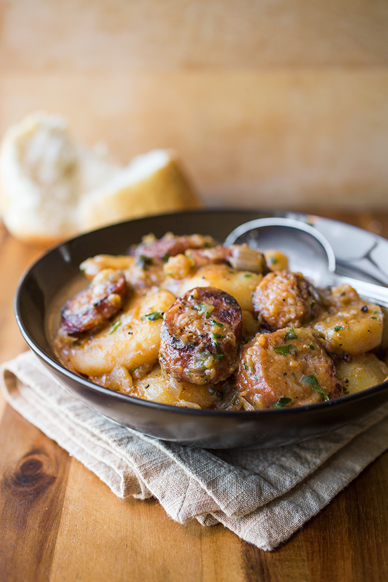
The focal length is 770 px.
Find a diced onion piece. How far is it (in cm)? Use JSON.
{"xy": [247, 259], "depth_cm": 37.1}
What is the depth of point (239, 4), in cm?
56.4
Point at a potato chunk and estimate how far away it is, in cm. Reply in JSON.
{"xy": [124, 338], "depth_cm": 33.7}
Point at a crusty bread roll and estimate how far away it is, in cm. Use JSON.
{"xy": [140, 191], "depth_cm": 52.5}
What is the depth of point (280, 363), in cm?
30.7
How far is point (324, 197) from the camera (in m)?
0.653
